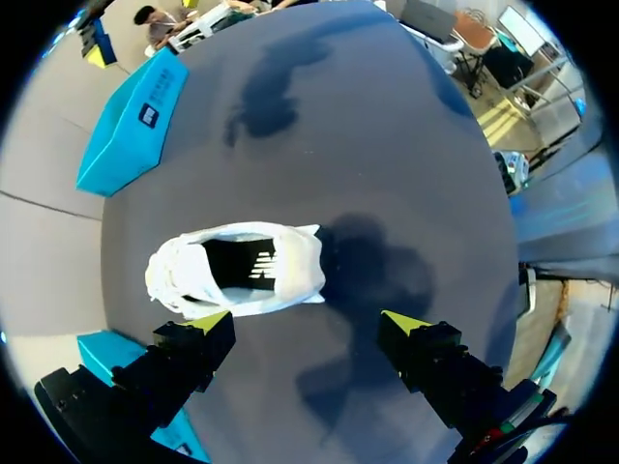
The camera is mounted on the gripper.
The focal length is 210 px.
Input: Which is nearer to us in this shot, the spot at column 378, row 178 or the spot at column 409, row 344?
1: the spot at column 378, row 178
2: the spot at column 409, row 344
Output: 2
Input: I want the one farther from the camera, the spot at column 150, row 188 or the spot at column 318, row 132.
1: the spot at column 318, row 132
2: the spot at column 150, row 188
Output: 2
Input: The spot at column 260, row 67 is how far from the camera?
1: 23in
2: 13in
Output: 2
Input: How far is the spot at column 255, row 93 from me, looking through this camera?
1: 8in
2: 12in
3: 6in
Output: 2
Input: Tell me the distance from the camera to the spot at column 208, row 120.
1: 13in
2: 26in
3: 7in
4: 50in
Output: 1
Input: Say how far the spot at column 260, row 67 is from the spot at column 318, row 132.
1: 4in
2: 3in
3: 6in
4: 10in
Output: 4
